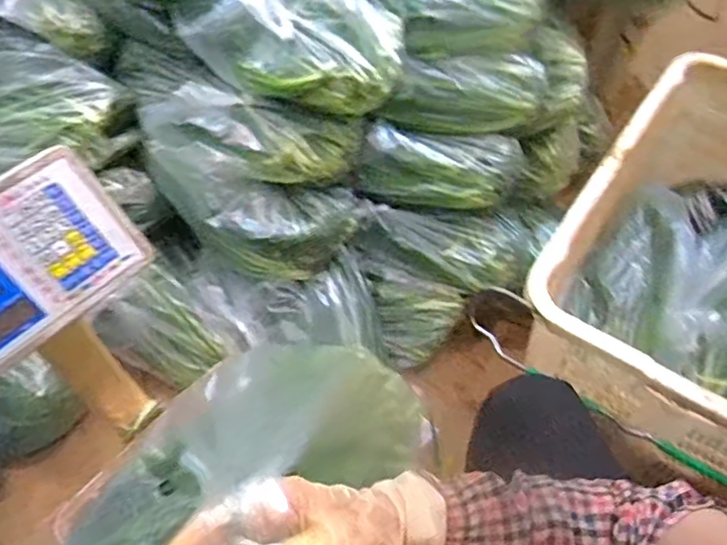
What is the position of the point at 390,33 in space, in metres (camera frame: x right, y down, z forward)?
(0.046, -0.376, 0.962)

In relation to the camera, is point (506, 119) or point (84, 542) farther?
point (506, 119)

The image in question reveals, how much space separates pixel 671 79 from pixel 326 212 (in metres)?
0.583

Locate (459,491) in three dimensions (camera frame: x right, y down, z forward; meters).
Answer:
(0.059, 0.133, 0.353)

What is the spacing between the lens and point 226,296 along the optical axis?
100.8cm

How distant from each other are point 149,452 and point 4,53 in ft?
2.601

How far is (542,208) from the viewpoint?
1.188 meters

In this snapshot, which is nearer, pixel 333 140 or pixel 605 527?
pixel 605 527

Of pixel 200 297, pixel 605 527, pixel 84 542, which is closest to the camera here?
pixel 605 527

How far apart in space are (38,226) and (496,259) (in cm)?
67.8

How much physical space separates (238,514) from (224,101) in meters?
0.737

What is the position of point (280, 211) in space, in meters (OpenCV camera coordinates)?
(-0.125, -0.091, 0.934)

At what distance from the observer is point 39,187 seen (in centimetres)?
63.1

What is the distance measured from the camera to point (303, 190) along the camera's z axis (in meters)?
0.973

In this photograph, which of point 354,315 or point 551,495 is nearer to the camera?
point 551,495

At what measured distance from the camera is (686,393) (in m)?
0.643

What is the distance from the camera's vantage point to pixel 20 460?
978 millimetres

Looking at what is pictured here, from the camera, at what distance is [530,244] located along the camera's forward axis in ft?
3.563

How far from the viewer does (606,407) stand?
830 mm

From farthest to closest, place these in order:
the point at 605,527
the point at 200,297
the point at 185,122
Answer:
the point at 200,297
the point at 185,122
the point at 605,527

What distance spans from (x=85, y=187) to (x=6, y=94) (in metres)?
0.535

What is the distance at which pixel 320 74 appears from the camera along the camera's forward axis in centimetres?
89.7

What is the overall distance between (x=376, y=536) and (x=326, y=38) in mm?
779
